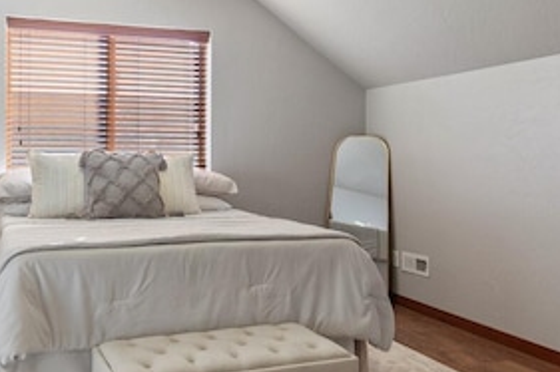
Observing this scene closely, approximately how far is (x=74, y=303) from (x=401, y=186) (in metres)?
2.91

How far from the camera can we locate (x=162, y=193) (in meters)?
3.30

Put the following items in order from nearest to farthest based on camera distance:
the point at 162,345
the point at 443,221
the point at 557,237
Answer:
the point at 162,345, the point at 557,237, the point at 443,221

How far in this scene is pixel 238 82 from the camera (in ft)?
14.0

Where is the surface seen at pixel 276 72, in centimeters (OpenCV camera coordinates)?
(-6, -89, 440)

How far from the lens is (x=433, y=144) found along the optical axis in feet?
13.5

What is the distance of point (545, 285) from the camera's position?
337 cm

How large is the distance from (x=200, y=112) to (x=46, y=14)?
132 centimetres

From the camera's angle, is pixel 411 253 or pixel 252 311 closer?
pixel 252 311

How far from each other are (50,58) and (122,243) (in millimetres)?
2176

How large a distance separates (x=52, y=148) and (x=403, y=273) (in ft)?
8.85

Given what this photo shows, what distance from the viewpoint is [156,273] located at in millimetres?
2106

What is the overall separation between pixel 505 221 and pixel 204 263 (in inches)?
83.3

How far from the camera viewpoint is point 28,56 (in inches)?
143

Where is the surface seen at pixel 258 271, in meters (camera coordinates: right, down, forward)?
(-0.10, 0.34, 2.31)

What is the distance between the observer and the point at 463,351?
343 centimetres

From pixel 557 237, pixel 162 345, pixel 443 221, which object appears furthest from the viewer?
pixel 443 221

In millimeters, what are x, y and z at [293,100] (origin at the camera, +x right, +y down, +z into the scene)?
(79, -679, 4472)

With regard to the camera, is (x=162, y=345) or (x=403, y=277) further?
(x=403, y=277)

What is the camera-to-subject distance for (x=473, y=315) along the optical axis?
381cm

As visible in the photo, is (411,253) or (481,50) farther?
(411,253)

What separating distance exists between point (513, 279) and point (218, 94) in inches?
89.3

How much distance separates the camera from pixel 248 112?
4312mm
